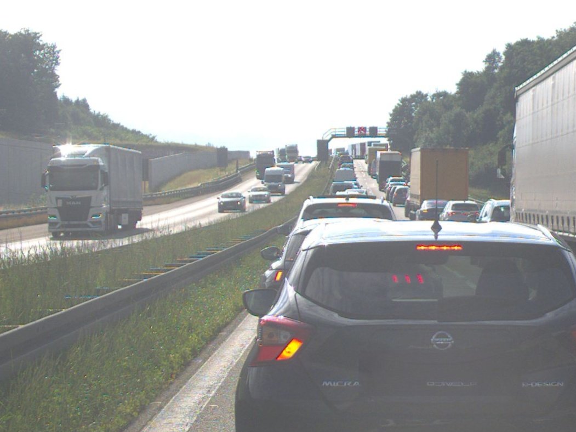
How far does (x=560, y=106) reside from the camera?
32.7m

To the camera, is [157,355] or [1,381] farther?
[157,355]

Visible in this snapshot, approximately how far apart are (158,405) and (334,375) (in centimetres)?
701

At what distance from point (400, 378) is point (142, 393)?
7166mm

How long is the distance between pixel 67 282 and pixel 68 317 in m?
2.32

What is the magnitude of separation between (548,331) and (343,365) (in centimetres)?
83

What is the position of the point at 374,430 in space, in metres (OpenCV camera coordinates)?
(0.34, 0.85, 7.49)

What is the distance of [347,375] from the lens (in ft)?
24.6

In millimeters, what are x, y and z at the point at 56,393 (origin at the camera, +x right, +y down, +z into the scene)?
(-1345, 1024, 10969)

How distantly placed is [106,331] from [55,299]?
965 mm

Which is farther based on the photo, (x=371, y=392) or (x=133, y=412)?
(x=133, y=412)

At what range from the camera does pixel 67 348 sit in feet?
45.0

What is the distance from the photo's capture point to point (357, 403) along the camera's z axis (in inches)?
289

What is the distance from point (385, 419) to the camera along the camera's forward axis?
7427 millimetres

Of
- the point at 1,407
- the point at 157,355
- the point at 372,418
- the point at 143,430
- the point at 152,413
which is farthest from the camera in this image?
the point at 157,355

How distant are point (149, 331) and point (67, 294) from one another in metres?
0.94

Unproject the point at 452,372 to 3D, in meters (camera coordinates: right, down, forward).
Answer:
(0.66, 0.62, 7.47)

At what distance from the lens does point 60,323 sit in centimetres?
1342

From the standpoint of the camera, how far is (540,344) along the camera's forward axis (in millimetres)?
7423

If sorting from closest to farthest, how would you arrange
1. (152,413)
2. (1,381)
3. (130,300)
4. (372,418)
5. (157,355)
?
(372,418), (1,381), (152,413), (157,355), (130,300)

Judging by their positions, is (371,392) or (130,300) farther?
(130,300)

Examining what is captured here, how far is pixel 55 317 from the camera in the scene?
13.8 m

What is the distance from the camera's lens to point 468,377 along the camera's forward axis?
24.4ft
